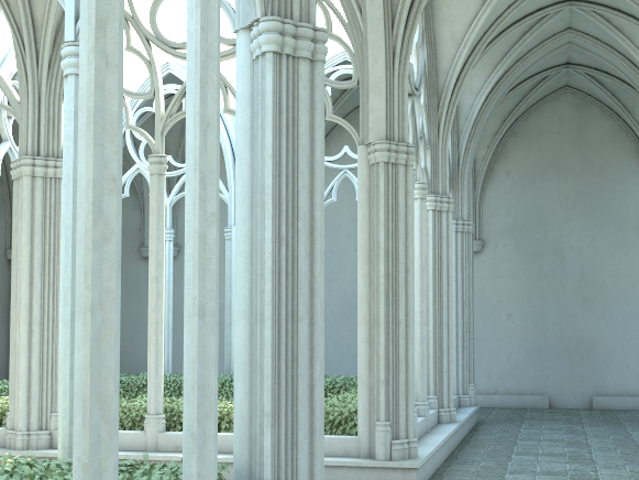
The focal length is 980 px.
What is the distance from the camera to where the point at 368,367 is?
37.6ft

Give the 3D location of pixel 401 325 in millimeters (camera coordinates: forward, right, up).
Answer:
(11407, 970, -1002)

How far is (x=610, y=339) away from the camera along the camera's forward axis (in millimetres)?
23014

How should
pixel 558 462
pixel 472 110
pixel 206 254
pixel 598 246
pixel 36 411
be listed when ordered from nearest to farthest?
1. pixel 206 254
2. pixel 36 411
3. pixel 558 462
4. pixel 472 110
5. pixel 598 246

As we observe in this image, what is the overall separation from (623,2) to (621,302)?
29.0ft

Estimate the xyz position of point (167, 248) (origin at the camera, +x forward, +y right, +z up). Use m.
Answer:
(21.34, -3.30, -0.18)

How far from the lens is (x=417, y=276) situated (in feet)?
47.4

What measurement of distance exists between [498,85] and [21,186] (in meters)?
10.4

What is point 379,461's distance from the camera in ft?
36.2

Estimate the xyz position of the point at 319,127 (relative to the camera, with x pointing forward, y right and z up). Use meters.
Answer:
(7.15, 0.00, 0.82)

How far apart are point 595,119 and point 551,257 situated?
3.49 m

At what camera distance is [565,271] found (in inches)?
921

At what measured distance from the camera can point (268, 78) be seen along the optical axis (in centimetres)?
696

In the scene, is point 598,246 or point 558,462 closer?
point 558,462

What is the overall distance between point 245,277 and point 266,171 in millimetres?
796

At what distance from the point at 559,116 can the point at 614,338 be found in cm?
554

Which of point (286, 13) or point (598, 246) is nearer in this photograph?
point (286, 13)

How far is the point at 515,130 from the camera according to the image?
24.0 m

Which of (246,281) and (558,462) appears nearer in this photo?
(246,281)

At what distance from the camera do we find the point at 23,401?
40.3 feet

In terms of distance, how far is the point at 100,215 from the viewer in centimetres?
425

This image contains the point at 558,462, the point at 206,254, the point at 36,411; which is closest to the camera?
the point at 206,254

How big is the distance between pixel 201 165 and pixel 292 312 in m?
1.76
